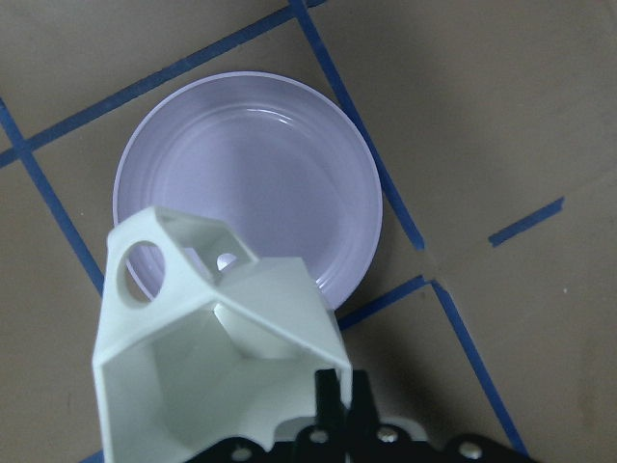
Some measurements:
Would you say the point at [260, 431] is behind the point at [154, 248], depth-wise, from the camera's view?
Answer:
Nope.
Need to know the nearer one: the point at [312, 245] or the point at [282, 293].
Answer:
For the point at [312, 245] versus the point at [282, 293], closer to the camera is the point at [282, 293].
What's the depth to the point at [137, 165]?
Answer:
The depth of the point at [137, 165] is 33.6 cm.
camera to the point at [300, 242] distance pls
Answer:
The distance between the lens and the point at [300, 242] is 35.8 cm.
